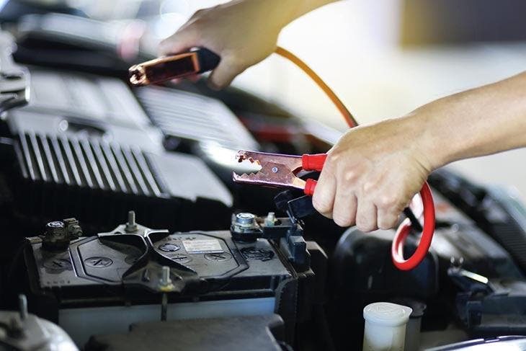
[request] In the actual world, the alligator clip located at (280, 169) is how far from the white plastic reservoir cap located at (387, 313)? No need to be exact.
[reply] ~15 cm
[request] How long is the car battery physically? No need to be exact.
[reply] ~24 cm
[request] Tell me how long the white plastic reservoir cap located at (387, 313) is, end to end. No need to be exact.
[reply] ~4 cm
